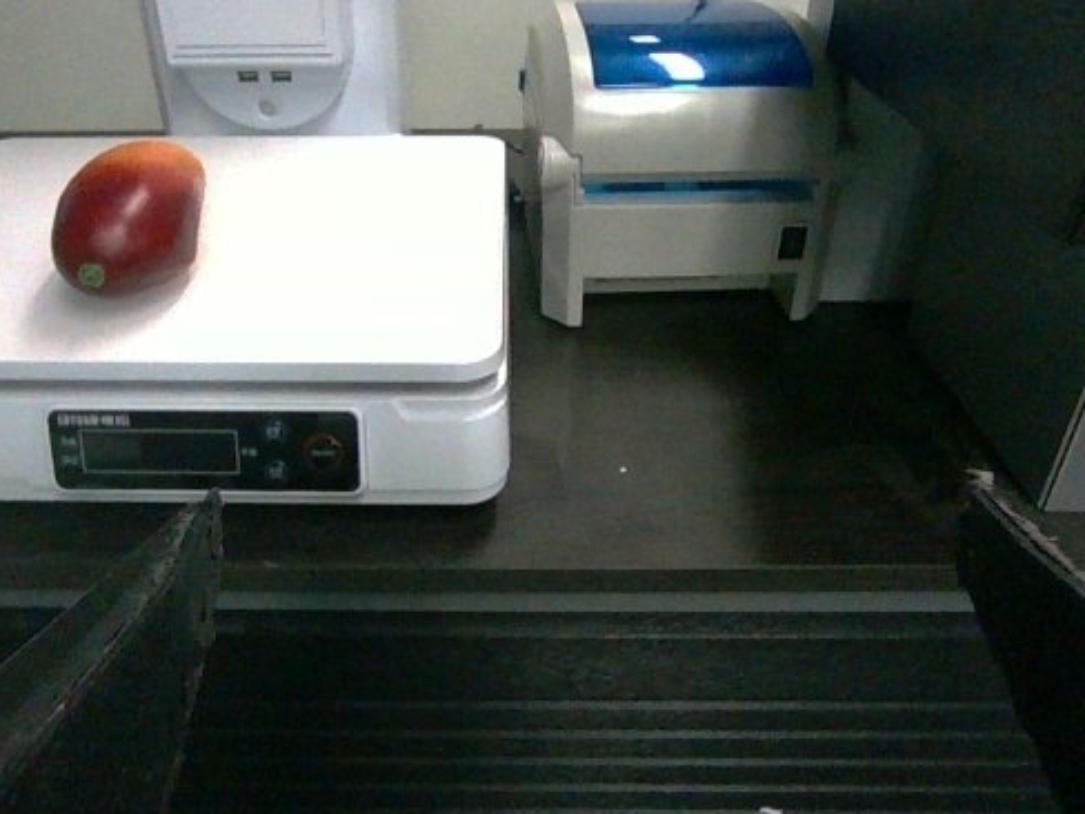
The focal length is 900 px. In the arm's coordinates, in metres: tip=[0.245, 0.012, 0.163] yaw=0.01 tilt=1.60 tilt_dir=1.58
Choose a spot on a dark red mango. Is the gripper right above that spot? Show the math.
Dark red mango: pixel (127, 214)
Where the gripper would land: below the image
Error right in the image ≈ -0.170 m
Error up in the image ≈ 0.278 m
Image right, in the arm's axes = (cos(yaw), sin(yaw)) = (cos(0.01), sin(0.01)) = (1.000, 0.010)
Image up, in the arm's axes = (-sin(yaw), cos(yaw)) = (-0.010, 1.000)
Move = error right · image right + error up · image up = -0.170 · (1.000, 0.010) + 0.278 · (-0.010, 1.000) = (-0.173, 0.276) m
New position = tip + move = (0.245, 0.012) + (-0.173, 0.276) = (0.072, 0.288) m
Distance to move = √((-0.173)² + 0.276²) = 0.326 m
Lined up (within 0.02 m)? 0.326 ≥ 0.02, so no
